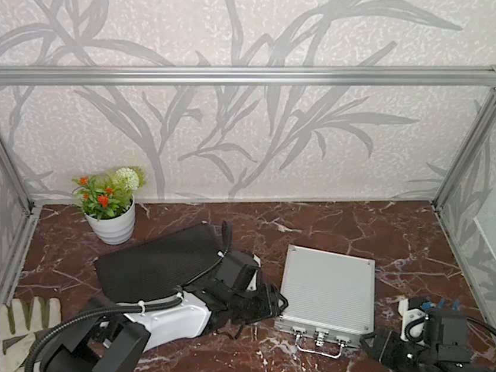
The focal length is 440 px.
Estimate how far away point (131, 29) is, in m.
0.90
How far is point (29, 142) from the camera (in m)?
1.11
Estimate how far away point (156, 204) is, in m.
1.24
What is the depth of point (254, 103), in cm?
104.0
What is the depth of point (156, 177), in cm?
121.6
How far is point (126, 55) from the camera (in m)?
0.94
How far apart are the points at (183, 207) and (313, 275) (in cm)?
42.5
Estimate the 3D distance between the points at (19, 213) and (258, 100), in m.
0.75
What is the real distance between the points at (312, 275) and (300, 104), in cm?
41.0
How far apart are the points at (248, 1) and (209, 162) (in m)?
0.41
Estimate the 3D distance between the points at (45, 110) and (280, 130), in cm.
57.5
